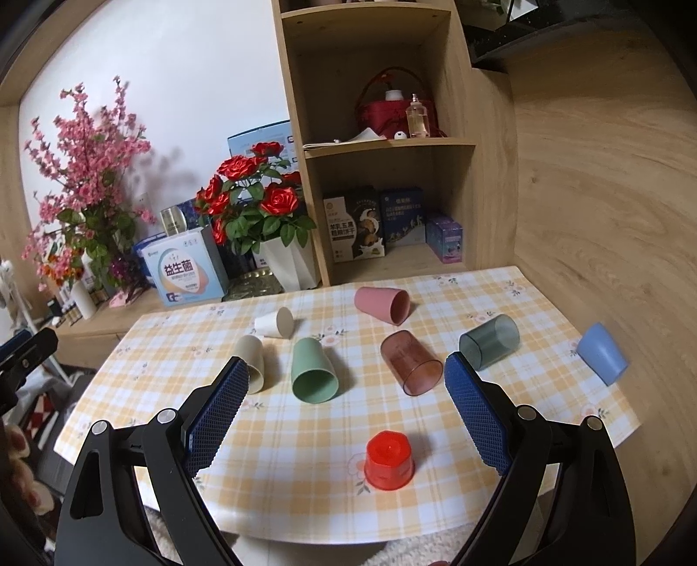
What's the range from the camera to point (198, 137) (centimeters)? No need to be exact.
Roughly 81cm.
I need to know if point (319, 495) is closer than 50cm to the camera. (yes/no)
Yes.
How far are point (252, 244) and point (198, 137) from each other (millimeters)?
Roughly 606mm.
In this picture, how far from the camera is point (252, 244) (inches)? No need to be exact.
Roughly 25in.
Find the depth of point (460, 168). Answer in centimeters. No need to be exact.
Roughly 65cm.
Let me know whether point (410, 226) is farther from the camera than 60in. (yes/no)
No.
